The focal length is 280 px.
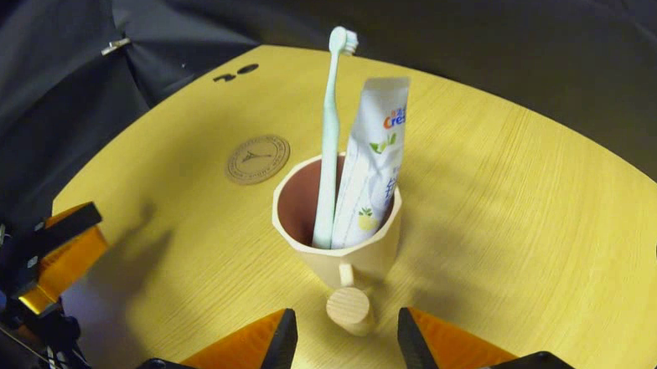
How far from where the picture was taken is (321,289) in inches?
8.18

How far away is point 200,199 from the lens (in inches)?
12.32

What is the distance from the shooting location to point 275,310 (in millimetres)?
203

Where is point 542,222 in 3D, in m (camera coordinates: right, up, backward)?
(0.204, -0.040, -0.194)

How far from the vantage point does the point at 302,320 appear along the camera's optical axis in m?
0.193

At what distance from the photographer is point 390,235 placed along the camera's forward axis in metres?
0.144

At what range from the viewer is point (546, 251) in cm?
17.5

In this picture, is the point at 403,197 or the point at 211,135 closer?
the point at 403,197

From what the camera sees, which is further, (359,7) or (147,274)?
(359,7)

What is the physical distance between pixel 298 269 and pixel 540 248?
0.729ft

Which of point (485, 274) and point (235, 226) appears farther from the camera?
point (235, 226)

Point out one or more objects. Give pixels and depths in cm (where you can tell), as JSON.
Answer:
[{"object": "worktop", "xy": [541, 217], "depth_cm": 19.7}, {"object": "coaster", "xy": [258, 159], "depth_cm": 33.8}, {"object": "cup", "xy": [372, 259], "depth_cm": 14.8}, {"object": "toothpaste tube", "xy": [374, 162], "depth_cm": 12.8}, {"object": "toothbrush", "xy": [330, 132]}]

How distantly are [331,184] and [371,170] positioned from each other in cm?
3.3

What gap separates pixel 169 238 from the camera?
28.1 cm

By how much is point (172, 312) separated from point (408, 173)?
300 millimetres

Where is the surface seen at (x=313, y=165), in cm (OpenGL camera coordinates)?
(-1.0, 1.4, -17.6)

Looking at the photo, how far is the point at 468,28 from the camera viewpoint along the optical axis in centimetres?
25.4

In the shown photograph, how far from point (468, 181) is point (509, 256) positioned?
0.315 ft
